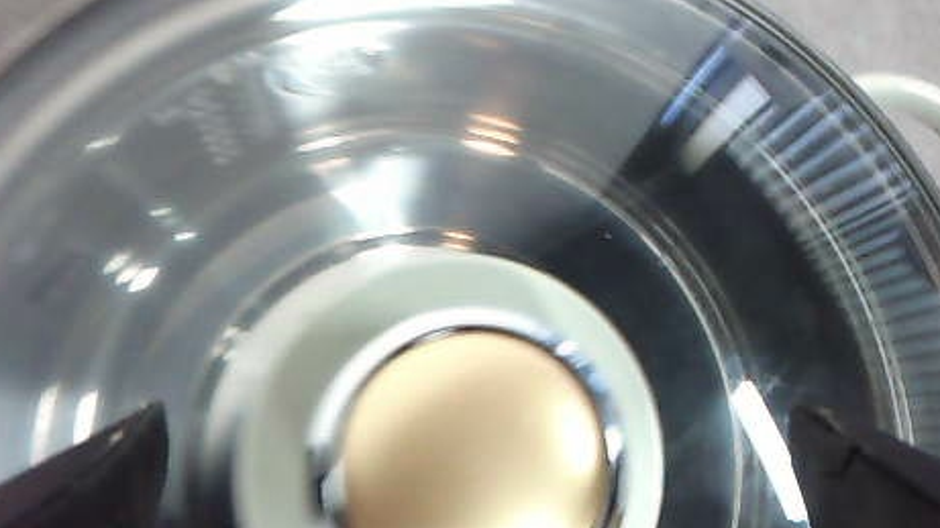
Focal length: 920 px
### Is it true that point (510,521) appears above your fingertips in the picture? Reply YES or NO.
NO

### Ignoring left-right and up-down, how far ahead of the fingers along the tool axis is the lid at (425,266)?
roughly 1.4 in

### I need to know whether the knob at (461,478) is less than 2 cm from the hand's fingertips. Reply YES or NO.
YES

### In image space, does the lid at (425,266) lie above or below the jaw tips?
above

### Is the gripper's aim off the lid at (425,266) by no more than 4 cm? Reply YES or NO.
YES

